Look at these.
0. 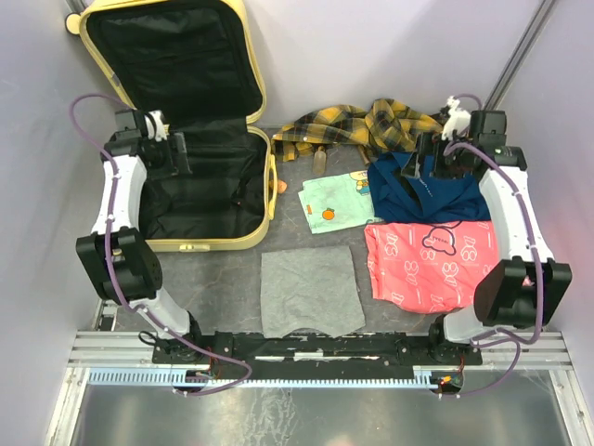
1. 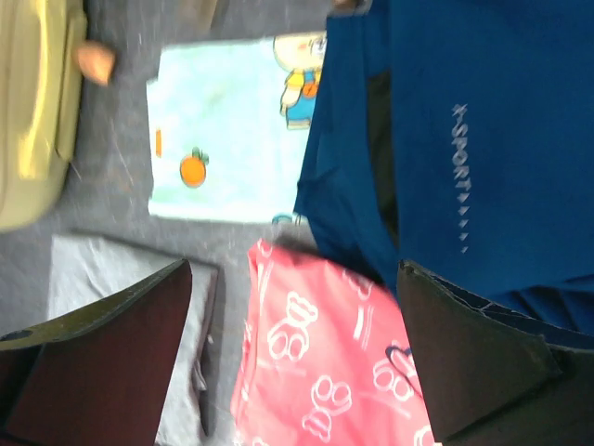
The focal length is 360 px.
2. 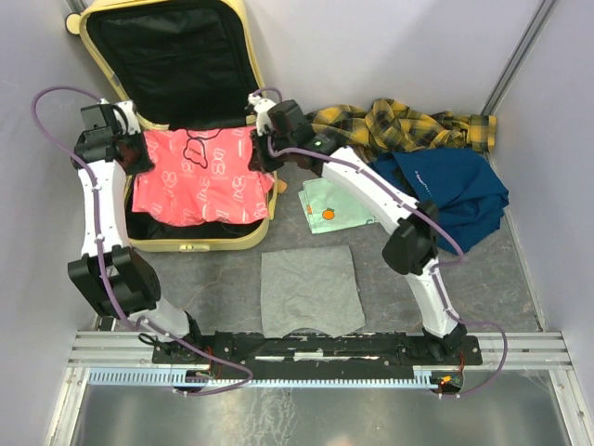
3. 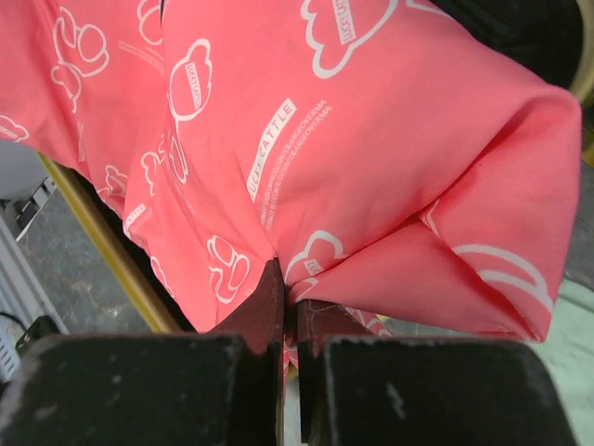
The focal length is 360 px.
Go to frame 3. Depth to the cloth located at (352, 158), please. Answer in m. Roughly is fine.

0.10 metres.

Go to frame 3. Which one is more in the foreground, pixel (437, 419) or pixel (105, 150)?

Pixel (437, 419).

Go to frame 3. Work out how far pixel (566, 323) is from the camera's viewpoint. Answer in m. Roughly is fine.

0.31 metres.

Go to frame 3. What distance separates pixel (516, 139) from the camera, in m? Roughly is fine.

0.09 metres.

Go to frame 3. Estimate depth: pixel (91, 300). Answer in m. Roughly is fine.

0.48 metres.

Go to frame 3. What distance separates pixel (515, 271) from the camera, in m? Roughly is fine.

0.09 metres.

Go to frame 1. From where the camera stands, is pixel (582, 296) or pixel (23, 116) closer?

Pixel (582, 296).

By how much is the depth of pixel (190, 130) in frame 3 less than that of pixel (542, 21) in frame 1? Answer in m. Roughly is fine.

0.08 metres.

